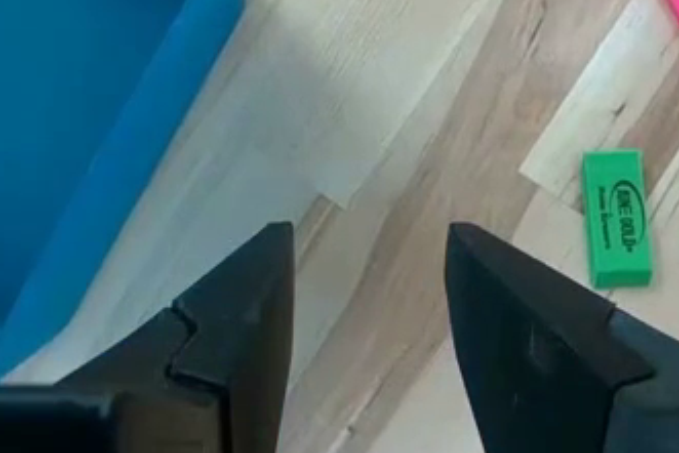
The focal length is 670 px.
For horizontal centring in the photo, must the green eraser travel left or right?
left
From this view, does the green eraser appear narrower than 50 mm?
yep
